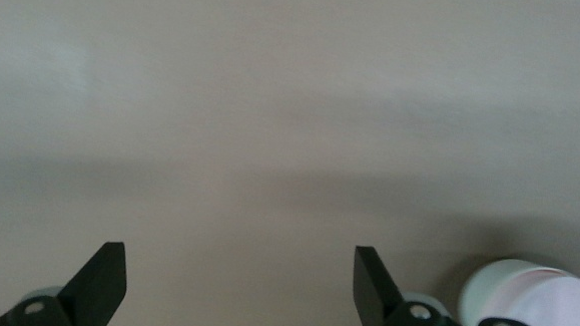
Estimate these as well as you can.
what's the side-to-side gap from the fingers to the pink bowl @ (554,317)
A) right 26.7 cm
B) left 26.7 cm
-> A) right 26.7 cm
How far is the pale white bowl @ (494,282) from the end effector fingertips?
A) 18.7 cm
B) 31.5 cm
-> B) 31.5 cm
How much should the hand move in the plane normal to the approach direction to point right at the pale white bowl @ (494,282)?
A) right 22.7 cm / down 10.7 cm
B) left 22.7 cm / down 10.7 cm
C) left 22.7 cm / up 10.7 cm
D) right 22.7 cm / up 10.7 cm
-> A) right 22.7 cm / down 10.7 cm
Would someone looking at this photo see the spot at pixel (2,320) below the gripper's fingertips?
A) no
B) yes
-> B) yes
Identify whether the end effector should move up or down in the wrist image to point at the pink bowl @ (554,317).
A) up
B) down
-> B) down
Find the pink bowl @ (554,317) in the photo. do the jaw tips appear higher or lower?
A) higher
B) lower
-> A) higher
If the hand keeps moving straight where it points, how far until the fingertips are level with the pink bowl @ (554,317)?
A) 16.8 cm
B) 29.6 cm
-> A) 16.8 cm
